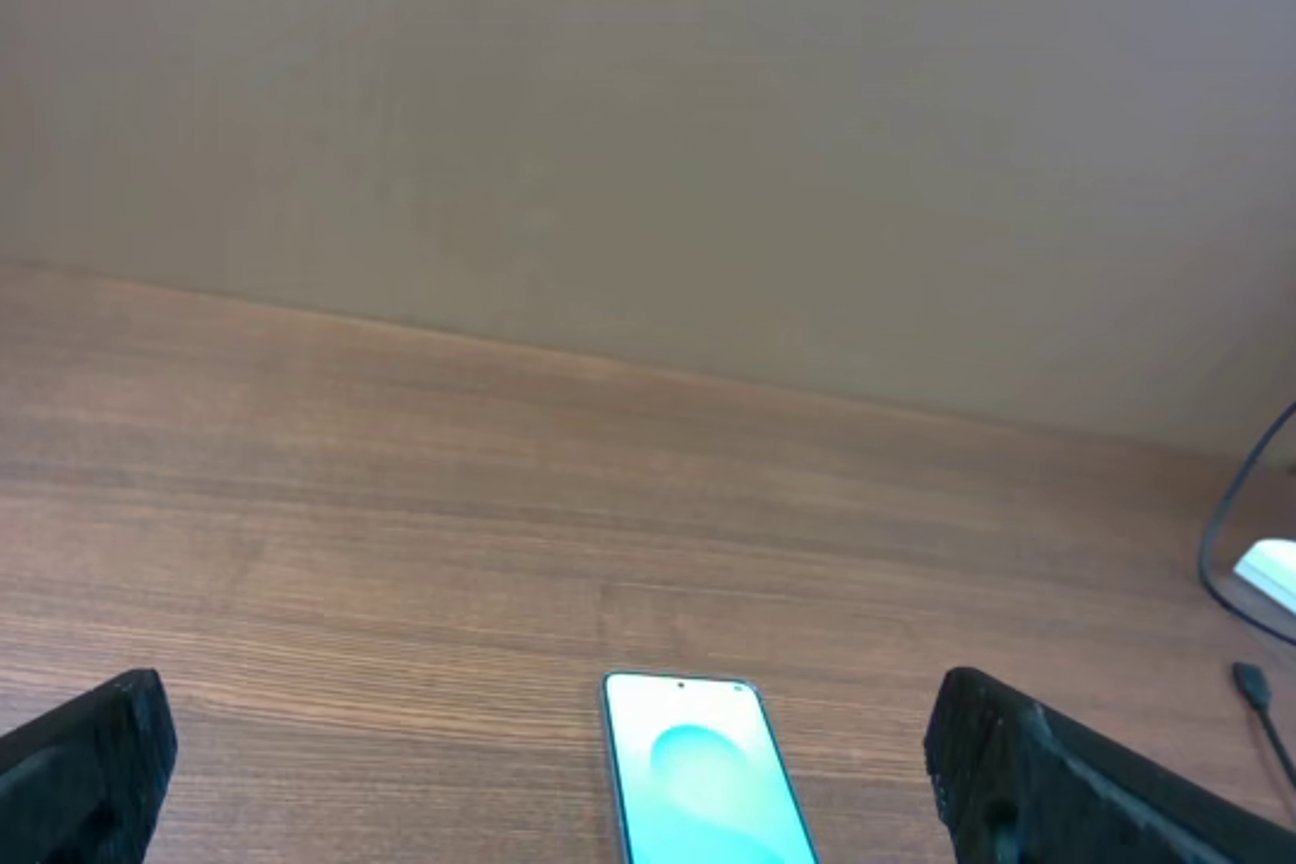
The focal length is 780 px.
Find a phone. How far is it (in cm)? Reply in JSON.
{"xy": [702, 778], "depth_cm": 29.1}
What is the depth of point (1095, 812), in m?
0.067
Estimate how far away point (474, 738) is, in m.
0.295
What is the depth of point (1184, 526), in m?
0.580
